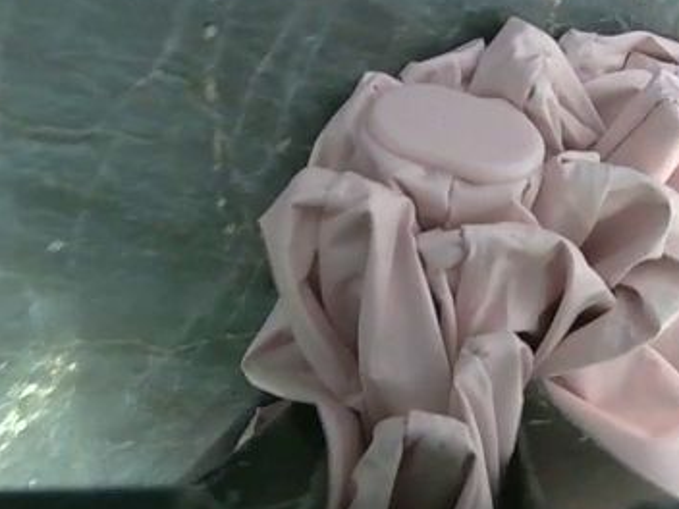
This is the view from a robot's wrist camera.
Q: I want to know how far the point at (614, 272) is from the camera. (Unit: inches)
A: 4.1 inches.
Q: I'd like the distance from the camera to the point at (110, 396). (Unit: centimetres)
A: 12.2 centimetres.
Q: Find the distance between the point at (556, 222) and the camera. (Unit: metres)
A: 0.104 metres.
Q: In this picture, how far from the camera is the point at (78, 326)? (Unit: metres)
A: 0.107 metres.
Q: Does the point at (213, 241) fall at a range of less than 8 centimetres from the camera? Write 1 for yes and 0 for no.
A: 0
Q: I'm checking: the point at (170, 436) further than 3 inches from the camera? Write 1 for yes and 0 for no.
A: 1
